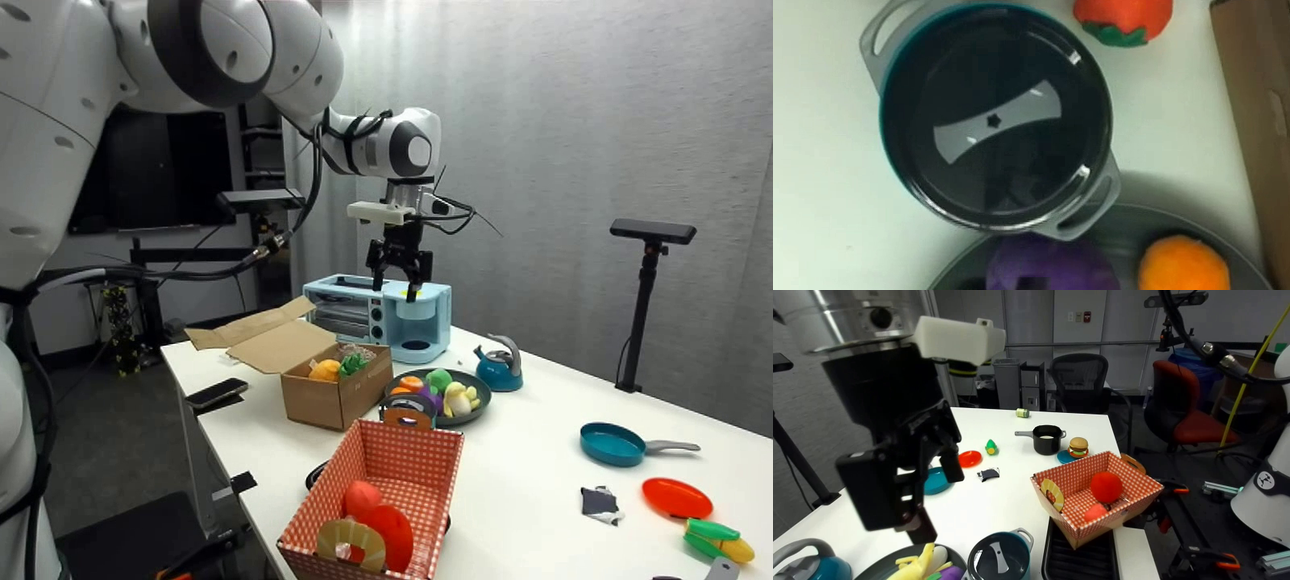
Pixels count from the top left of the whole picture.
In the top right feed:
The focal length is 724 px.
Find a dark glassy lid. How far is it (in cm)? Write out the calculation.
Position in the image: (997, 181)
Edges: (879, 118), (1110, 118)
Apparent size = 1110 - 879 = 231 px
True size ~ 11.4 cm
Distance = focal length * true size / apparent size = 724 * 11.4 / 231 = 35.7 cm
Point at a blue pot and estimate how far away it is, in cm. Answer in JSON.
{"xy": [901, 26], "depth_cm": 35.3}
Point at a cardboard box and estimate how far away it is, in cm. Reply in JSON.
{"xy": [1271, 138], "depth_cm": 39.2}
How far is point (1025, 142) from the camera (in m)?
0.352
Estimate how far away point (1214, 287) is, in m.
0.423
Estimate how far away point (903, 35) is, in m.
0.355
